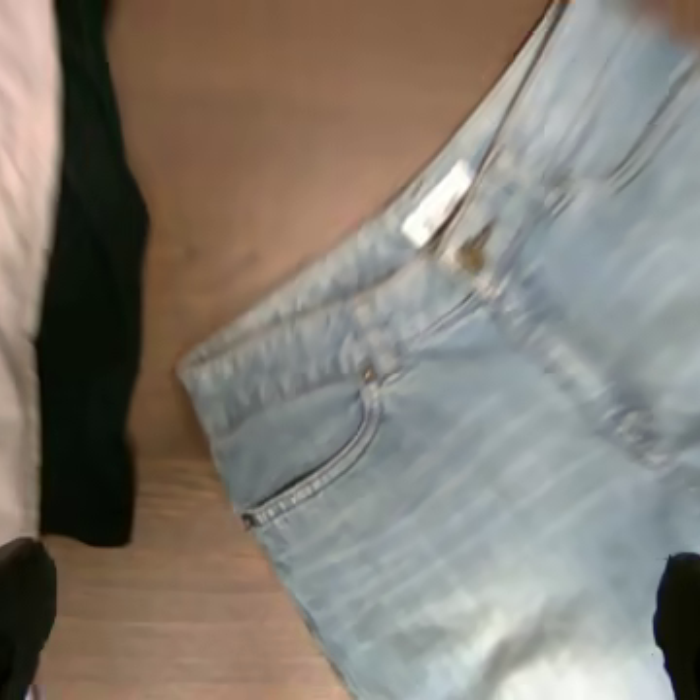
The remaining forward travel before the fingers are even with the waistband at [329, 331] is 26.6 centimeters.
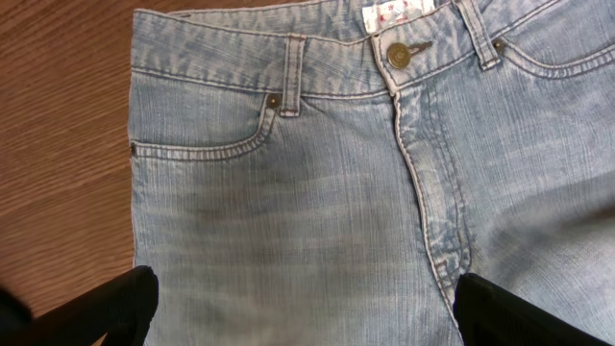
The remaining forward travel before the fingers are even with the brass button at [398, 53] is 16.4 centimeters.
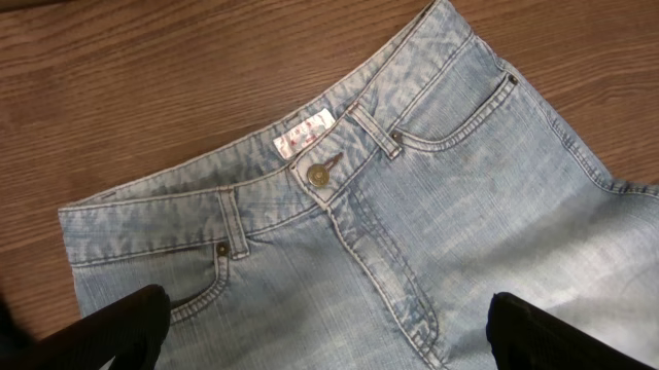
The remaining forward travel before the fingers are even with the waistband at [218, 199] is 15.6 centimeters.
